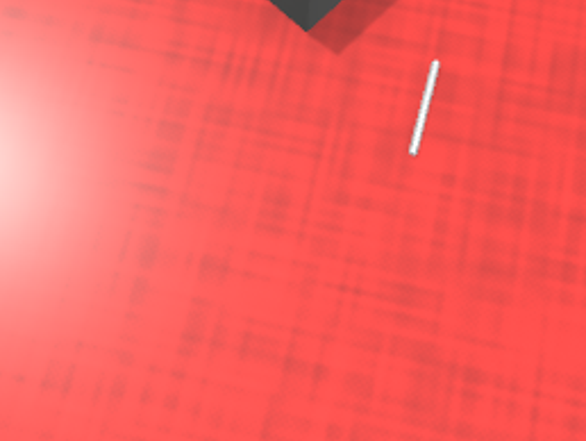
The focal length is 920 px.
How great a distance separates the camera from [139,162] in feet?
1.154

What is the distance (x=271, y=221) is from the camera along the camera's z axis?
1.135 ft

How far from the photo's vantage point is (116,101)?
0.360 meters

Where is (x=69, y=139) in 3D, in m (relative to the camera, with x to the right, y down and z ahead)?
(-0.087, -0.031, 0.354)

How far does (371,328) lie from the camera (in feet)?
1.098

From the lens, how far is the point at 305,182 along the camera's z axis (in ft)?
1.153

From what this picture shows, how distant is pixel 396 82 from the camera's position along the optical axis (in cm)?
36.6

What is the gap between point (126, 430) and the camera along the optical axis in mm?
320

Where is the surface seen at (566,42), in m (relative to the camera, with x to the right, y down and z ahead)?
(0.111, -0.073, 0.375)

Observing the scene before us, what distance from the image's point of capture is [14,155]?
1.151 ft

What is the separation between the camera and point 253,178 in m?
0.351
